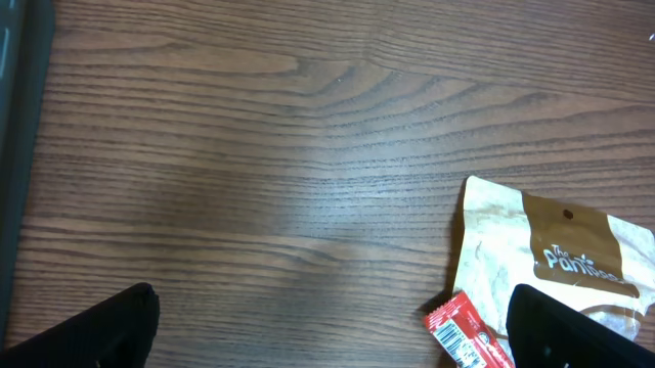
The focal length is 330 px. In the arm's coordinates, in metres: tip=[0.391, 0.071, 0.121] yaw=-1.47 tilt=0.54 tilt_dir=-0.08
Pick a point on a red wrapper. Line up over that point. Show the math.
Red wrapper: at (455, 325)
Spot straight below the gripper: (307, 250)
Offset right in the image ≈ 0.095 m
Offset up in the image ≈ -0.047 m
Image right, in the arm's axes = (cos(yaw), sin(yaw)) = (cos(-1.47), sin(-1.47)) = (0.101, -0.995)
Image up, in the arm's axes = (-sin(yaw), cos(yaw)) = (0.995, 0.101)
Move = offset right · image right + offset up · image up = 0.095 · (0.101, -0.995) + (-0.047) · (0.995, 0.101) = (-0.037, -0.099) m
New position = tip + move = (0.391, 0.071) + (-0.037, -0.099) = (0.354, -0.028) m
Distance to move = √((-0.037)² + (-0.099)²) = 0.106 m
Lined up before moving (within 0.02 m)? 0.106 ≥ 0.02, so no
